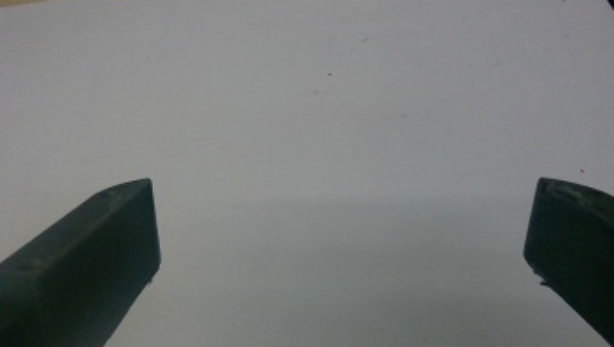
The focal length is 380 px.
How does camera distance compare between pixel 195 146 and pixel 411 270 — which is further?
pixel 195 146

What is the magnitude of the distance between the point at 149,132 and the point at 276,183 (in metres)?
0.09

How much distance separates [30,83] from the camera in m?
0.29

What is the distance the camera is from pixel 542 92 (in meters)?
0.19

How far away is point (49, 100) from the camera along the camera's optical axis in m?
0.27

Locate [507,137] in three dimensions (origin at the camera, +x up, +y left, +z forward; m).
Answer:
(0.017, -0.093, 0.177)

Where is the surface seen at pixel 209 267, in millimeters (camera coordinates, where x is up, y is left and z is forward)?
(-42, 43, 170)

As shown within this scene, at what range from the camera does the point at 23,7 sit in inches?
14.65

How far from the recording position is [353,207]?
0.17 m

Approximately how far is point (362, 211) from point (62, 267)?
12.7cm

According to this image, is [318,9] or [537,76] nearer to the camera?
[537,76]

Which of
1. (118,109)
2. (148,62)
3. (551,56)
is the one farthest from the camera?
(148,62)

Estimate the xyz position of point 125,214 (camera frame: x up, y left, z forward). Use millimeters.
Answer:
(-8, 37, 78)

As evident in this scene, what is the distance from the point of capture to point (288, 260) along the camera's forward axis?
6.46 inches

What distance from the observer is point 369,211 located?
0.557 feet

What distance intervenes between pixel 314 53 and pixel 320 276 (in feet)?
0.47

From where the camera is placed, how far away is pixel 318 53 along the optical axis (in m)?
0.24

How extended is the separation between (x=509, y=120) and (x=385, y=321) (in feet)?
0.37

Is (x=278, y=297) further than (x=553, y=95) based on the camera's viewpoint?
No

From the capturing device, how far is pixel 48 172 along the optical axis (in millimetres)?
226

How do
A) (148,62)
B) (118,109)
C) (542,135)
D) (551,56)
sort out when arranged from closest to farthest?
(542,135) → (551,56) → (118,109) → (148,62)

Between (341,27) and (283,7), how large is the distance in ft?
0.18

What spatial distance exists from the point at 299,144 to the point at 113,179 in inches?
4.18
